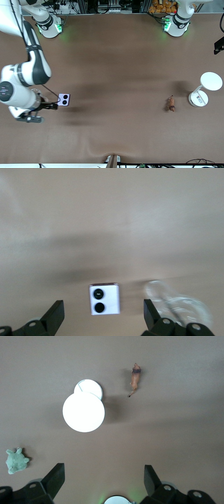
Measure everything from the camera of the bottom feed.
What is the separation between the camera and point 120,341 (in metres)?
0.547

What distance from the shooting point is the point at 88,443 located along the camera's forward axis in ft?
2.136

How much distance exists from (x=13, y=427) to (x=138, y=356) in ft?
2.172

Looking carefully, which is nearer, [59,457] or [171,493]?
[171,493]

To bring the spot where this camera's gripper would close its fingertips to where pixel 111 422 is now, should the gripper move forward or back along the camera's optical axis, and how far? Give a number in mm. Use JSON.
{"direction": "forward", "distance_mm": 460}

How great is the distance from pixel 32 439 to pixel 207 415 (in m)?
0.823

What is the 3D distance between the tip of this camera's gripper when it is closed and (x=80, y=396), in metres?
0.256

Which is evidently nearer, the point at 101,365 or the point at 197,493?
the point at 197,493

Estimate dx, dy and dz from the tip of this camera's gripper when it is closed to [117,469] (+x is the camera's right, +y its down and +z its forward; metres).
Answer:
(0.030, 0.178, 0.514)

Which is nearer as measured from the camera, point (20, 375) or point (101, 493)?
point (20, 375)

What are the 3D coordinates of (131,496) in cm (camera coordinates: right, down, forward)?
(9.7, 39.6, 71.1)

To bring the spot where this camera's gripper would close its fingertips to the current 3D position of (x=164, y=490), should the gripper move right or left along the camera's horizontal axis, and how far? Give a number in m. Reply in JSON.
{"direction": "right", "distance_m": 0.049}

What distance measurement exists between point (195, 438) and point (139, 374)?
401 millimetres

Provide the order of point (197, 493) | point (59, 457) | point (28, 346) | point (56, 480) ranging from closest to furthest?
point (197, 493) < point (56, 480) < point (28, 346) < point (59, 457)

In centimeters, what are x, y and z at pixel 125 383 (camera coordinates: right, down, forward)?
(5.2, -16.5, 58.3)

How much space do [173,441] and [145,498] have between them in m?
0.611

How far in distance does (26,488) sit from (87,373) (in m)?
0.543

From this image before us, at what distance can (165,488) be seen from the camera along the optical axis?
10.5 centimetres

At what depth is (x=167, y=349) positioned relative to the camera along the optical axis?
1.799 ft

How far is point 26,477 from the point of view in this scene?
0.705 metres

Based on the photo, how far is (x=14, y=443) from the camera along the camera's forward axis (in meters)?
0.663

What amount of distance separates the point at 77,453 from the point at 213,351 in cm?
73.6

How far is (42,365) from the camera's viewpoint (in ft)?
1.890

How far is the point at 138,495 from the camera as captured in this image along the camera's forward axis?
0.708 metres

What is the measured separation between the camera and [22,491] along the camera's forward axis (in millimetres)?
102

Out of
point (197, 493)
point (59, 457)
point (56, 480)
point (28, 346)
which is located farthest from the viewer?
point (59, 457)

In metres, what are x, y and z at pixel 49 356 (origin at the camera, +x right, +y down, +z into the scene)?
(-0.267, -0.274, 0.567)
